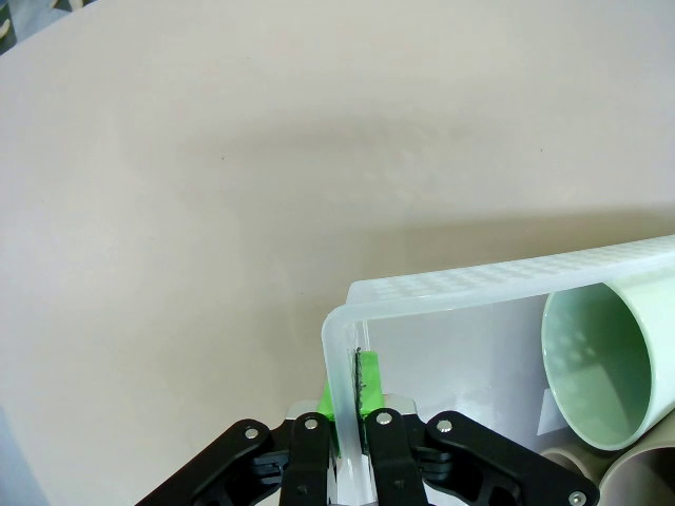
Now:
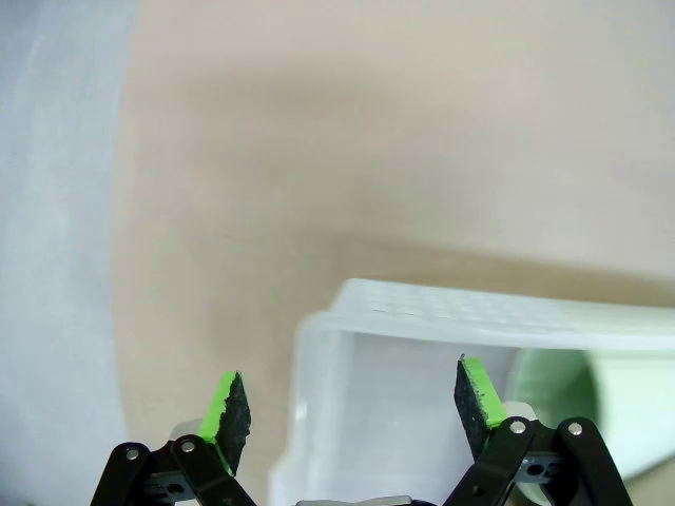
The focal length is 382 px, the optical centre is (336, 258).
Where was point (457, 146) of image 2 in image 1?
[32, 201]
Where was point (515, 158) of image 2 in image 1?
[53, 197]
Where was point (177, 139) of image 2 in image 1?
out of view
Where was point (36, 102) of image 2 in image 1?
out of view
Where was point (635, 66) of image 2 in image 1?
[116, 85]
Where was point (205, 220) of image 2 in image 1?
out of view
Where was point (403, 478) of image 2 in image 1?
[91, 426]
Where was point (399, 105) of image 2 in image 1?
[12, 188]
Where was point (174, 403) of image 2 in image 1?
out of view
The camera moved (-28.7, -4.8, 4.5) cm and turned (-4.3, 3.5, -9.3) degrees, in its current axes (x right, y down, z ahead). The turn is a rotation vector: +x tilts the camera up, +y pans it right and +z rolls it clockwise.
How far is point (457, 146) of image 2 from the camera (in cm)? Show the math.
In image 1: (32, 201)
Lens distortion: too large to triangulate
Depth ≈ 15.9 cm
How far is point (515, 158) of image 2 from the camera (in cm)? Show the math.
In image 1: (53, 197)
Lens distortion: too large to triangulate
Depth ≈ 15.8 cm
